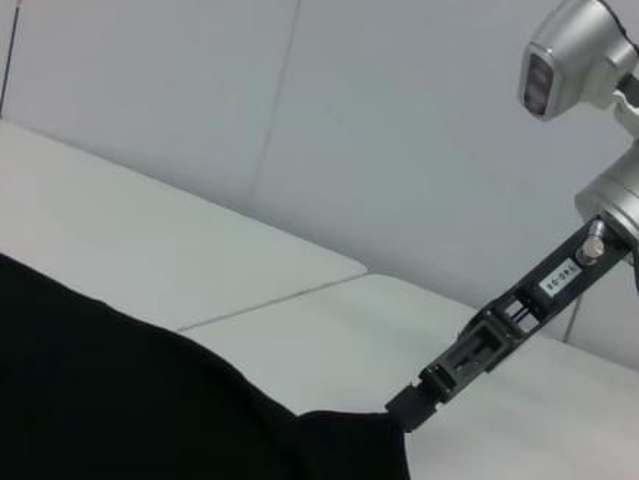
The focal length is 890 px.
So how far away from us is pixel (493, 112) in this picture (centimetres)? The depth is 85.2cm.
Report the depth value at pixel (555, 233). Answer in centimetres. Roughly 84.5cm from the viewpoint.
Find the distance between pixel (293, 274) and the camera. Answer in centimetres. Maybe 82.0cm.
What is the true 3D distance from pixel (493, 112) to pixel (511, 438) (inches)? I get 14.0in.
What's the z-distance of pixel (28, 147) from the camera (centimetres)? I'd say 98.9cm.
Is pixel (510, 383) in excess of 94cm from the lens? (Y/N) N
